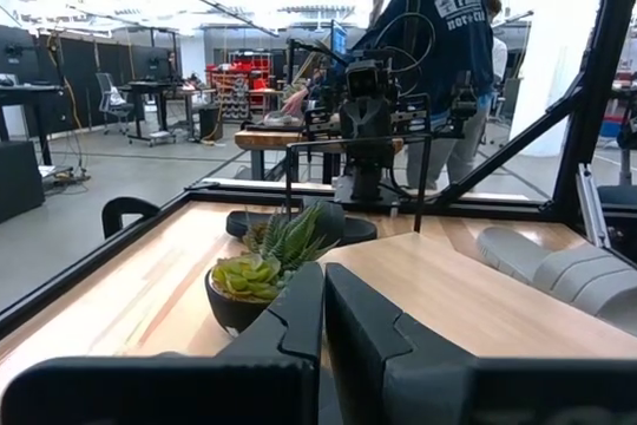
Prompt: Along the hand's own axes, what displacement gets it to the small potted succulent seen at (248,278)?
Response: Left by 5.3 centimeters; down by 11.9 centimeters; forward by 21.7 centimeters

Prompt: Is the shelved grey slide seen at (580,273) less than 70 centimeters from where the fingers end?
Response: Yes

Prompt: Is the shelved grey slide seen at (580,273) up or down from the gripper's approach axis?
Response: Down

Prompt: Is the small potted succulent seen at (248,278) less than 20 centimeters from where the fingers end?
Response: No

